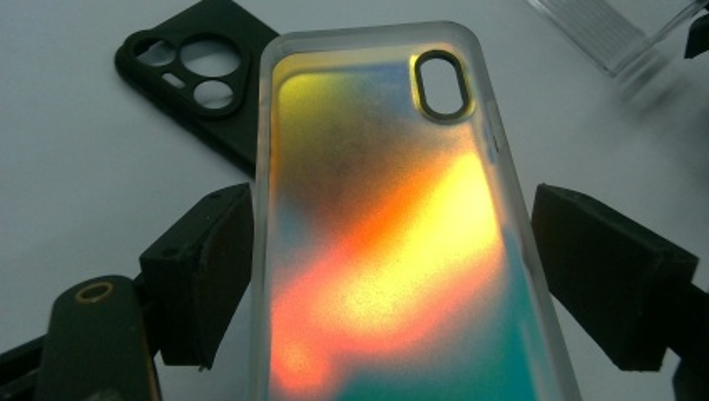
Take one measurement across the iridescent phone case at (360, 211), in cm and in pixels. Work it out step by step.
Actual size ≈ 6.8 cm
Edges: (255, 211), (525, 211)
Size in pixels = 525 − 255 = 270 px
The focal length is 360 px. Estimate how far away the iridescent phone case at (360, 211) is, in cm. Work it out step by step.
Distance = focal length × actual size / size in pixels = 360 × 6.8 / 270 = 9.1 cm
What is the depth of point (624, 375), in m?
0.181
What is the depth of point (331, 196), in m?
0.092
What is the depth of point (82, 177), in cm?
15.2
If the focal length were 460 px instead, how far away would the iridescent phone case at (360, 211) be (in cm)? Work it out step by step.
Distance = focal length × actual size / size in pixels = 460 × 6.8 / 270 = 11.6 cm
